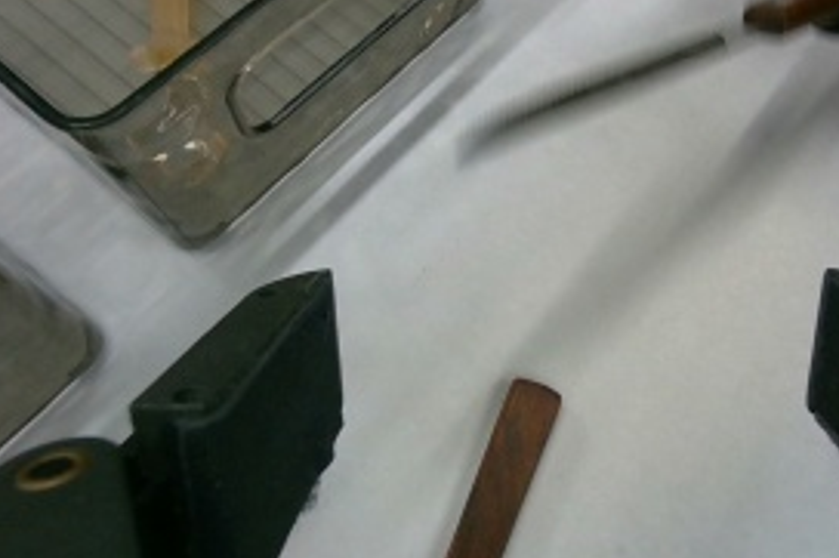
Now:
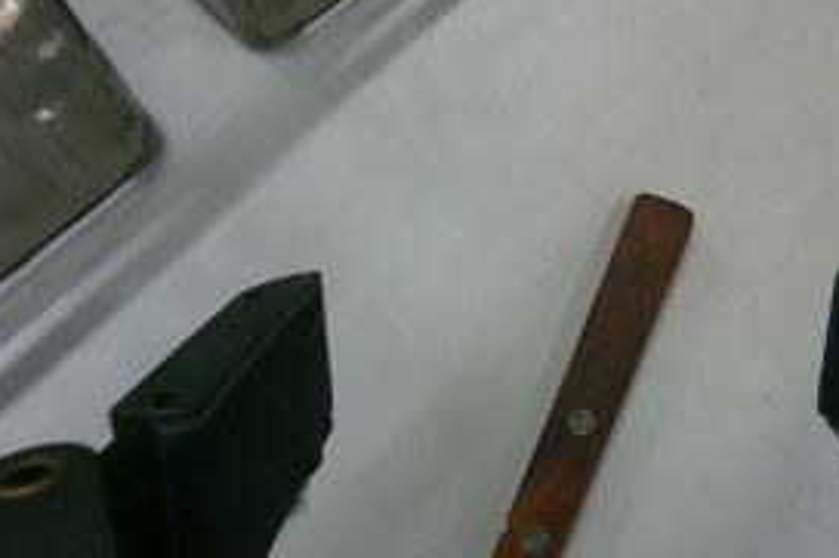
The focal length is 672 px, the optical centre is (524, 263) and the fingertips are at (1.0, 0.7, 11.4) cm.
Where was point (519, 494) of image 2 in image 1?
out of view
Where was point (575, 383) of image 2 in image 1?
[458, 555]
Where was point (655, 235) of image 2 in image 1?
[526, 419]
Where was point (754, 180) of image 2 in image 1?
[616, 356]
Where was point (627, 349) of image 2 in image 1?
[502, 522]
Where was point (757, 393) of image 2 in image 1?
[612, 546]
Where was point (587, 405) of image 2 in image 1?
out of view
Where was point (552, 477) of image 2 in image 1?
out of view
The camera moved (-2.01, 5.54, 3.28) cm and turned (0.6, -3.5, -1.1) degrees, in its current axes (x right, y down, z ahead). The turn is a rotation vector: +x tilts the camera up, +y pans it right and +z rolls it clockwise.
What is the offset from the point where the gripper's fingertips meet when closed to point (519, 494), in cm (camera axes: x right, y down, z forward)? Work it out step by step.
In image 1: out of view, so can't triangulate
Estimated depth ≈ 14.4 cm
Right of the camera = (x - centre x) × depth / focal length = (519 - 524) × 14.4 / 672 = -0.1 cm
Down from the camera = (y - centre y) × depth / focal length = (494 - 263) × 14.4 / 672 = 5.0 cm
Offset = (right, down, depth) - fingertips = (-0.1, 5.0, 14.4) - (1.0, 0.7, 11.4) = (-1.1, 4.3, 3.0) cm
Would the fingertips close on that exact spot? no
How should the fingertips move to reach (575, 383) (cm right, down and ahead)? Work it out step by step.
In image 1: (458, 555)
Lens distortion: small
With the camera's turn undone = (458, 555) rotated by (-0.6, 3.5, 1.1) degrees = (493, 561)
Shift in y = 561 - 383 = 178 px
Pixels from centre = 561 - 263 = 298 px
Depth = (focal length × move down - pixels from centre × move ahead) / shift = (672 × 5.54 - 298 × 3.28) / 178 = (3722.88 - 977.44) / 178 = 2745.44 / 178 = 15.4 cm
Right of the camera = (x - centre x) × depth / focal length = (575 - 524) × 15.4 / 672 = 1.2 cm
Down from the camera = (y - centre y) × depth / focal length = (383 - 263) × 15.4 / 672 = 2.8 cm
Offset = (right, down, depth) - fingertips = (1.2, 2.8, 15.4) - (1.0, 0.7, 11.4) = (0.2, 2.1, 4.0) cm
Would the fingertips close on that exact spot? no
